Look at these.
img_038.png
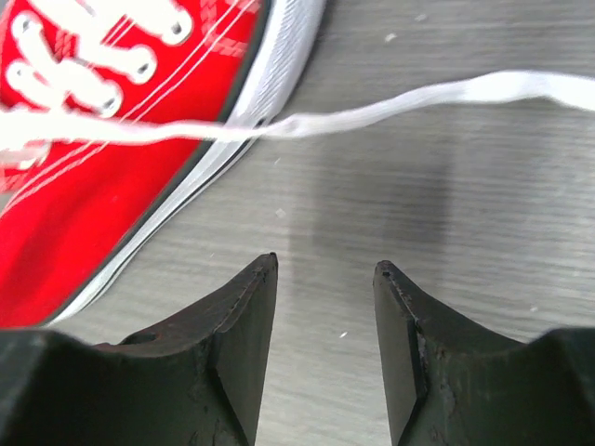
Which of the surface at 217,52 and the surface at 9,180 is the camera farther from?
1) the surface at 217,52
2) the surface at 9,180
2

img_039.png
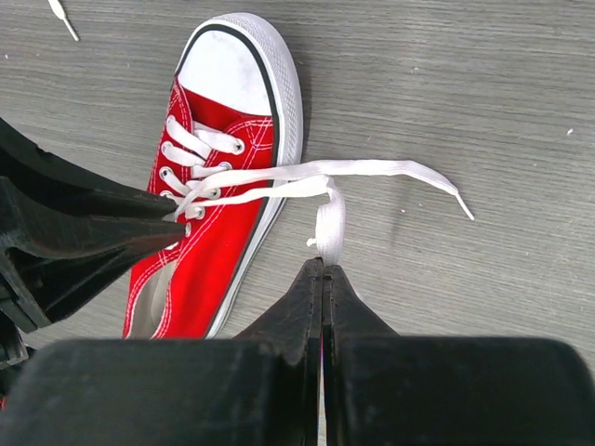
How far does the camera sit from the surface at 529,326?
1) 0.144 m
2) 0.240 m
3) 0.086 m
2

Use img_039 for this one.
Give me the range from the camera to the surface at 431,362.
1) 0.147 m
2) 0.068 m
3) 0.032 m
3

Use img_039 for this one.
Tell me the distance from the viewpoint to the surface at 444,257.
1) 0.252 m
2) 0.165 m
1

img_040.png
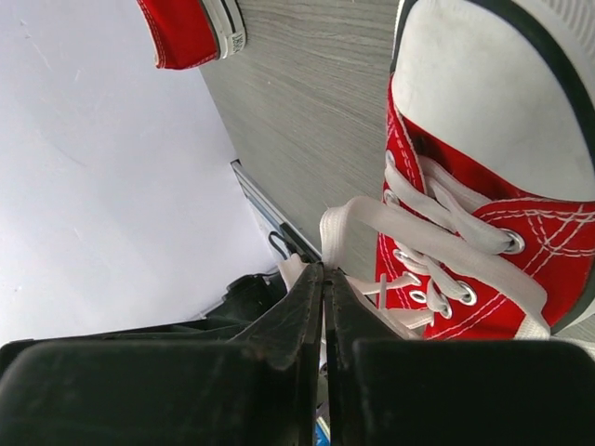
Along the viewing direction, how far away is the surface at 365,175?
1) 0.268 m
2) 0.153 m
1

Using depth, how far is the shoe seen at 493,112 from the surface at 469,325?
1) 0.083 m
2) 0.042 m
1

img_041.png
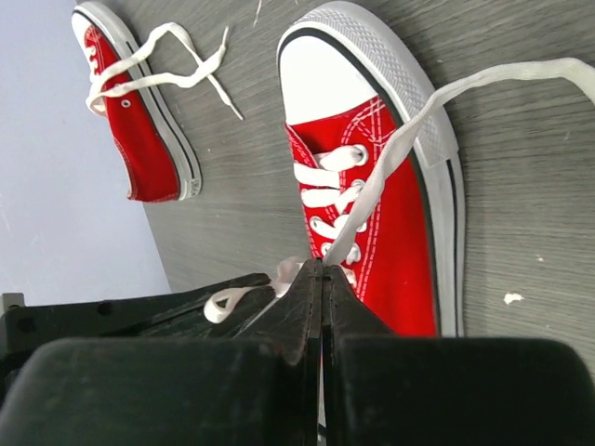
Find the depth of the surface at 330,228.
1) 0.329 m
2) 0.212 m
2

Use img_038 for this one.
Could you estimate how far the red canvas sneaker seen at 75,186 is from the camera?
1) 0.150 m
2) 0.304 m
1

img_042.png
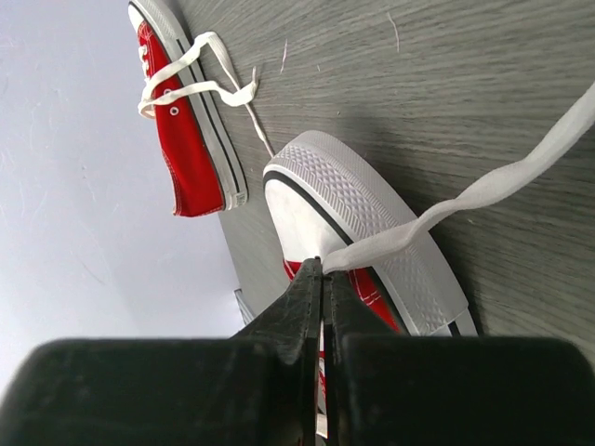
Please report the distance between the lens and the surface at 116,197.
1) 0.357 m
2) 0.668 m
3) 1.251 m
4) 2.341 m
2

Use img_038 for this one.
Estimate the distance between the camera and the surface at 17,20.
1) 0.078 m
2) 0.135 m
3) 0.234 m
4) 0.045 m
2

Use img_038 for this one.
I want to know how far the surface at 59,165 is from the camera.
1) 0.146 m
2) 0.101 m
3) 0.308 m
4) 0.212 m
1

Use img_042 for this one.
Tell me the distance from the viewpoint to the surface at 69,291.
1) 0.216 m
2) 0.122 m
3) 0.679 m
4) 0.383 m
3

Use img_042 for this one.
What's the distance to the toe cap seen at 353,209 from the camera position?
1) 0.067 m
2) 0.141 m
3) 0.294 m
2

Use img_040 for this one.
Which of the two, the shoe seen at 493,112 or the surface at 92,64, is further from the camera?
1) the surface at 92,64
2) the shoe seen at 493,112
1

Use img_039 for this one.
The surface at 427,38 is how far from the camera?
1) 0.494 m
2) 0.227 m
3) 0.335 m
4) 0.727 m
2

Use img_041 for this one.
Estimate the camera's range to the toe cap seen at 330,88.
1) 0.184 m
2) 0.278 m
1

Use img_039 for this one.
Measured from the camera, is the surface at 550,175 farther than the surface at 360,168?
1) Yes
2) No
2

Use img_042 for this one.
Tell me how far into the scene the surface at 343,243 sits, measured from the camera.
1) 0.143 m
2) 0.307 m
1

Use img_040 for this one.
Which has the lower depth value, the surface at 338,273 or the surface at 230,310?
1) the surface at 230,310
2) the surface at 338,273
2

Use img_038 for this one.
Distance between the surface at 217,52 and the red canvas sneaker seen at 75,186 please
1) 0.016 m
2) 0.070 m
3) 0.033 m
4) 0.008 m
2

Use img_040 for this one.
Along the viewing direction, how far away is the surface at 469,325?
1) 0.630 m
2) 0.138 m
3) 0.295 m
2

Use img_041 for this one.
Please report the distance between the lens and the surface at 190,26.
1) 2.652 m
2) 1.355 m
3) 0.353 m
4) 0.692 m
3

